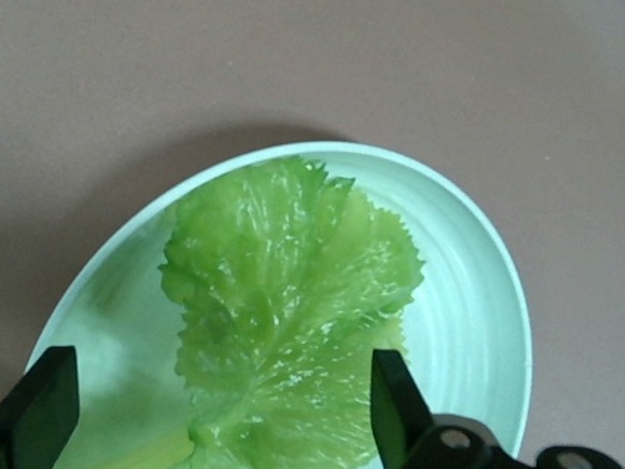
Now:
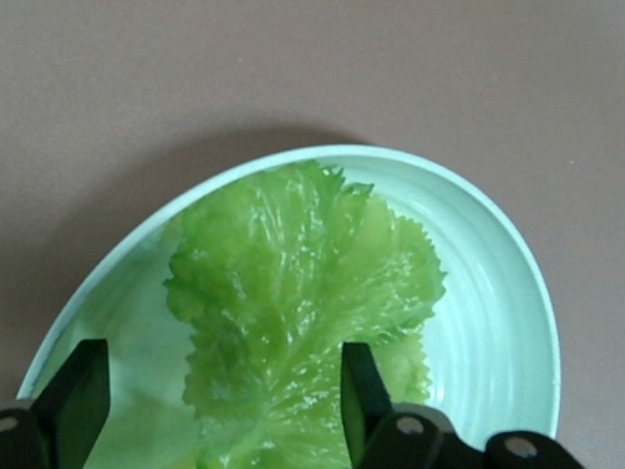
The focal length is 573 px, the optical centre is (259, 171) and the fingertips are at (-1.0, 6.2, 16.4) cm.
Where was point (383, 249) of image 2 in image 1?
[363, 238]
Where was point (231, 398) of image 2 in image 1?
[219, 371]
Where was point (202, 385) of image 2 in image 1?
[192, 358]
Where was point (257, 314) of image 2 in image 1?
[245, 298]
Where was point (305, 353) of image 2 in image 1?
[291, 334]
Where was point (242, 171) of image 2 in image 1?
[231, 165]
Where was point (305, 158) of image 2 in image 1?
[290, 153]
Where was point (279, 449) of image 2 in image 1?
[266, 423]
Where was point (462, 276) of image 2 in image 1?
[439, 265]
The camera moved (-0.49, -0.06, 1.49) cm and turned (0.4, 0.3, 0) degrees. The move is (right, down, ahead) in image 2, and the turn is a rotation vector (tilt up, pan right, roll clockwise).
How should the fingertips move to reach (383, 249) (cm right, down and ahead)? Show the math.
Same point in image 1: (363, 238)
Lens distortion: small
Corrected for the turn = (363, 238) rotated by (-0.4, -0.3, 0) degrees = (360, 242)
Shift in x = 360 - 383 = -23 px
Pixels from centre = 360 - 259 = 101 px
Depth = (focal length × move right - pixels from centre × move ahead) / shift = (573 × (-0.49) - 101 × 1.49) / (-23) = (-280.77 - 150.49) / (-23) = -431.26 / (-23) = 18.8 cm
Right of the camera = (x - centre x) × depth / focal length = (383 - 259) × 18.8 / 573 = 4.1 cm
Down from the camera = (y - centre y) × depth / focal length = (249 - 171) × 18.8 / 573 = 2.6 cm
Offset = (right, down, depth) - fingertips = (4.1, 2.6, 18.8) - (-1.0, 6.2, 16.4) = (5.1, -3.6, 2.4) cm
If I closed now, would that point be between the fingertips? no
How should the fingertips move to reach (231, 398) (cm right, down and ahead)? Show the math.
Same point in image 1: (219, 371)
Lens distortion: small, but the point shifts too little to triangulate reliably
Depth ≈ 17.2 cm
Right of the camera = (x - centre x) × depth / focal length = (231 - 259) × 17.2 / 573 = -0.8 cm
Down from the camera = (y - centre y) × depth / focal length = (398 - 171) × 17.2 / 573 = 6.8 cm
Offset = (right, down, depth) - fingertips = (-0.8, 6.8, 17.2) - (-1.0, 6.2, 16.4) = (0.2, 0.6, 0.8) cm
If I closed now, would that point be between the fingertips? maybe
